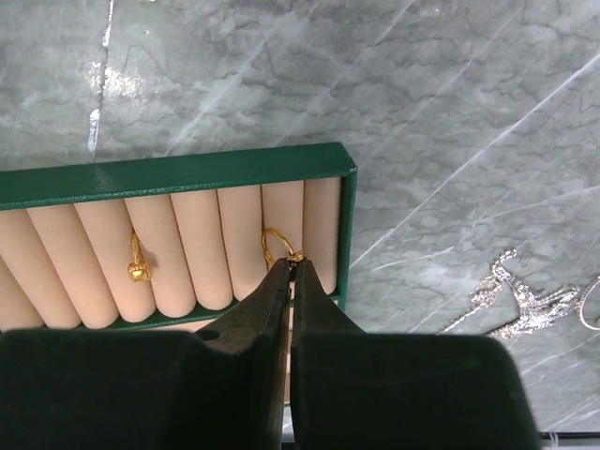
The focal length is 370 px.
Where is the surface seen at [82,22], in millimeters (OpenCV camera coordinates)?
(-69, -62, 112)

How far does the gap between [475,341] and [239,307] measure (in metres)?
0.07

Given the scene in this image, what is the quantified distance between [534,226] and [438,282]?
61 mm

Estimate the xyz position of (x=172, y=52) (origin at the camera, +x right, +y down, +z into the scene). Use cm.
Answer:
(-4.5, -5.7, 12.1)

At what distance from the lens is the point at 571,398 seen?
1.169ft

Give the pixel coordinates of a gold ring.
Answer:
[274,242]

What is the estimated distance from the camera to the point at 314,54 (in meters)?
0.13

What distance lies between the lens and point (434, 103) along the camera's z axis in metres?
0.15

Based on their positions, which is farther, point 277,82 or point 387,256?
point 387,256

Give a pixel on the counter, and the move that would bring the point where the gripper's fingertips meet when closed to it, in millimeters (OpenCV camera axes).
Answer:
(422, 94), offset (52, -70, -2)

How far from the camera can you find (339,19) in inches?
4.94

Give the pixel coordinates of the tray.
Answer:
(187, 174)

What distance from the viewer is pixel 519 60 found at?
146mm

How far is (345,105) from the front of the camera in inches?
5.65

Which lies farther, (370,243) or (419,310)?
(419,310)

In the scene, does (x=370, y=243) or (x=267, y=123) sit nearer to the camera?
(x=267, y=123)

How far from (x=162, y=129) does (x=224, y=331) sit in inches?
3.50

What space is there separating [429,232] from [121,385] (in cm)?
17.9

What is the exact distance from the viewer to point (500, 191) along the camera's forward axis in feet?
0.60

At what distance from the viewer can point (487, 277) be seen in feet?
0.72
